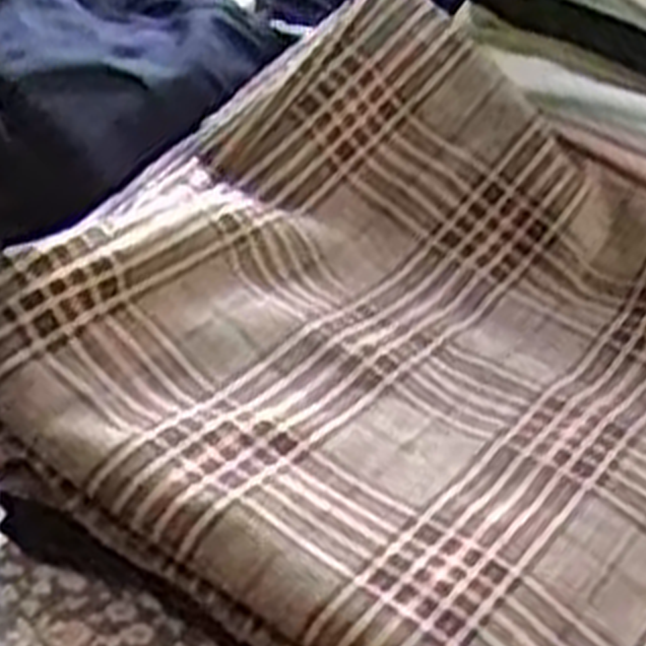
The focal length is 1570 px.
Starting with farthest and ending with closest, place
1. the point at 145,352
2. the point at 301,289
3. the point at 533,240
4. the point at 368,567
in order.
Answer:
the point at 533,240 → the point at 301,289 → the point at 145,352 → the point at 368,567

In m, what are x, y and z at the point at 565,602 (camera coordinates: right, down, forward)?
(0.072, 0.083, 0.462)

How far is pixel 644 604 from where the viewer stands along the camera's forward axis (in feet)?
1.545

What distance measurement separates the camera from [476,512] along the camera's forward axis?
47.9 cm

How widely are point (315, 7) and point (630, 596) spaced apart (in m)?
0.330

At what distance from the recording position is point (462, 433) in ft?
1.679

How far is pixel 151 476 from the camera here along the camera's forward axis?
0.456m

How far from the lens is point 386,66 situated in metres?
0.623

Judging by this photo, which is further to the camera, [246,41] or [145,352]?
[246,41]

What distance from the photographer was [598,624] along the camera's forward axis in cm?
46.0

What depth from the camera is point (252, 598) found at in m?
0.442

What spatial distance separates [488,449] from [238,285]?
100mm

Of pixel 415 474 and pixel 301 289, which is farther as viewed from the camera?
pixel 301 289

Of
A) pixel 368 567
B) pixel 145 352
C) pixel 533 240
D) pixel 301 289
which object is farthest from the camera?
pixel 533 240

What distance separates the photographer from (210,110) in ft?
2.043

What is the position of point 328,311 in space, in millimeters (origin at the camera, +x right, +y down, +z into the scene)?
(2, -4, 545)

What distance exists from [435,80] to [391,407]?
169 millimetres

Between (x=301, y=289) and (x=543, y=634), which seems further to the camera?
(x=301, y=289)

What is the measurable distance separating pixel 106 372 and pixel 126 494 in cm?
4.4

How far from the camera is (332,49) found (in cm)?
61.1

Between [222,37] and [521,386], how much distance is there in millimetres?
204

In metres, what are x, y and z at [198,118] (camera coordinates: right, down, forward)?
(-0.048, -0.079, 0.617)

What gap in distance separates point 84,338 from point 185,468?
0.055 m
